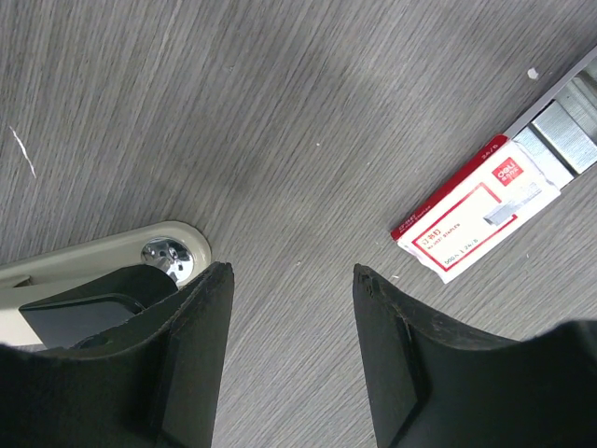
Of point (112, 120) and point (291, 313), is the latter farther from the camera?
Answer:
Yes
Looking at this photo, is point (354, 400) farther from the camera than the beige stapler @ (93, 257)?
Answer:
Yes
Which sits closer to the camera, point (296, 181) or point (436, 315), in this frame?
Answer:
Point (436, 315)
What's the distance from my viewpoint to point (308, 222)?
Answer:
0.191m
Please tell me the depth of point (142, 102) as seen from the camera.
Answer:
0.168m
